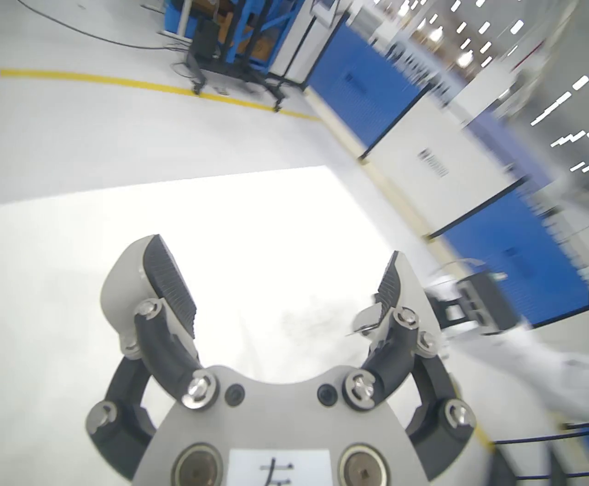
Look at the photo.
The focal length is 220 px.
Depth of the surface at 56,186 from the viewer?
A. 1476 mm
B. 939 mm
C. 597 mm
B
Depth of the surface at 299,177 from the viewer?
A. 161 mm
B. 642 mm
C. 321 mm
B
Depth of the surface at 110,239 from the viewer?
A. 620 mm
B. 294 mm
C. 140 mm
B
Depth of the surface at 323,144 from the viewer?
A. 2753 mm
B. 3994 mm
A
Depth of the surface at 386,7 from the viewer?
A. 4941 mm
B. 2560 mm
B
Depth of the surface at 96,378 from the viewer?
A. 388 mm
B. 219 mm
B
